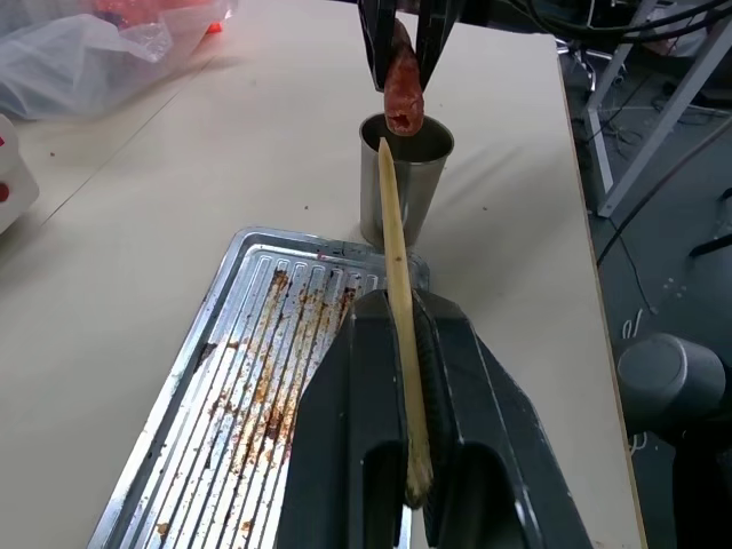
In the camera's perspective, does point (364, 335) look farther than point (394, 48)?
No

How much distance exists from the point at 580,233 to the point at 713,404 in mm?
207

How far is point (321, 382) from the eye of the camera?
0.068m

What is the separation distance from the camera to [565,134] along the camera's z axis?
0.456 meters

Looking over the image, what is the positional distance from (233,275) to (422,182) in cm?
13.8

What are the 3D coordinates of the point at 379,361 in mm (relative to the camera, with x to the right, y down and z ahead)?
(3, 13, 67)

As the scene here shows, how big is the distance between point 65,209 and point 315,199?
18.8 cm

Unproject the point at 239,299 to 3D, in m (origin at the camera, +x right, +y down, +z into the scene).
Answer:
(-0.075, 0.014, 0.286)

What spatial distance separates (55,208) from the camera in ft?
1.110

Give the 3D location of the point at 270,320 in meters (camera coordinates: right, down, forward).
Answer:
(-0.054, 0.027, 0.276)

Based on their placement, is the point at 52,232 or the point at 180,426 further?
the point at 52,232

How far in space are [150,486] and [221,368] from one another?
6.7cm

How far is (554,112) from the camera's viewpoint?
486 mm

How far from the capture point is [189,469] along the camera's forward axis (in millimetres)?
215

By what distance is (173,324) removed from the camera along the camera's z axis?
270 mm

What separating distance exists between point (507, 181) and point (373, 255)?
0.159 metres

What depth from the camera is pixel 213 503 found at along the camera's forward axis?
20.6 cm

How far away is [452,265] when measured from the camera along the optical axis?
1.057 feet

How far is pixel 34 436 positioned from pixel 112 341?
0.195 ft

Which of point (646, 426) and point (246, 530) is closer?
point (246, 530)

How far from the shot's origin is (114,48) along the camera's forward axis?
396mm

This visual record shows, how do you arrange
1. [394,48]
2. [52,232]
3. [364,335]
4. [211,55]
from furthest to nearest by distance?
[211,55] → [52,232] → [394,48] → [364,335]

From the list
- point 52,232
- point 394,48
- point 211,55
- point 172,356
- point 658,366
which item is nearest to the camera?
point 394,48
